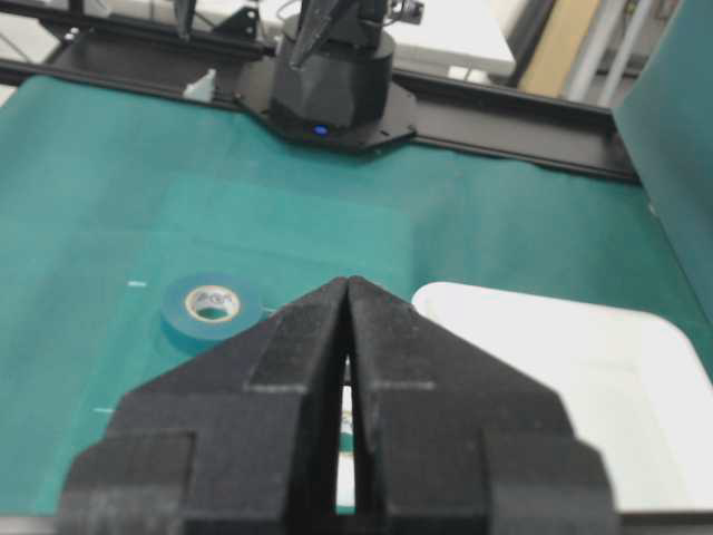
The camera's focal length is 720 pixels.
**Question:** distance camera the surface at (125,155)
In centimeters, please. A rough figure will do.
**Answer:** Approx. 68 cm.

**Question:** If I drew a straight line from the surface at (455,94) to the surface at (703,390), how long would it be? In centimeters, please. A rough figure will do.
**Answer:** Approx. 50 cm.

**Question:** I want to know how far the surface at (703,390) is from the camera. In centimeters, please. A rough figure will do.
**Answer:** Approx. 53 cm.

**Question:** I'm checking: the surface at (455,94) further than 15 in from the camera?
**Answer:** Yes.

